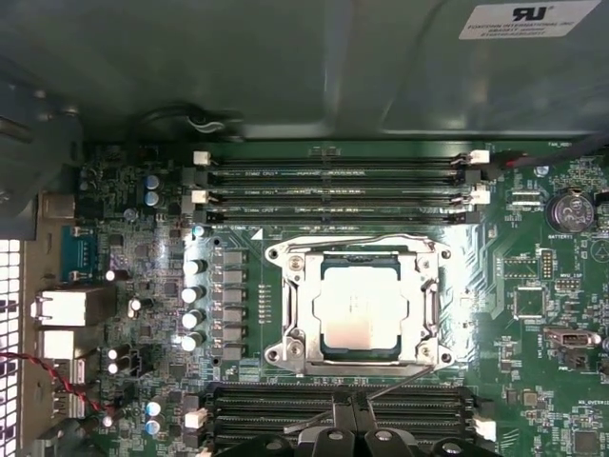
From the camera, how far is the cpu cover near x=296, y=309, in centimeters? 20.3 cm
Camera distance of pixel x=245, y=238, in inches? 8.3 in
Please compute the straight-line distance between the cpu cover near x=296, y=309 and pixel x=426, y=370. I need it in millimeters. 77 mm
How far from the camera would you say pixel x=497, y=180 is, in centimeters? 20.5 cm
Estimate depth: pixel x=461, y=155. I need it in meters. 0.195 m
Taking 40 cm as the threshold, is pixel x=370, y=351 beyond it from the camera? no
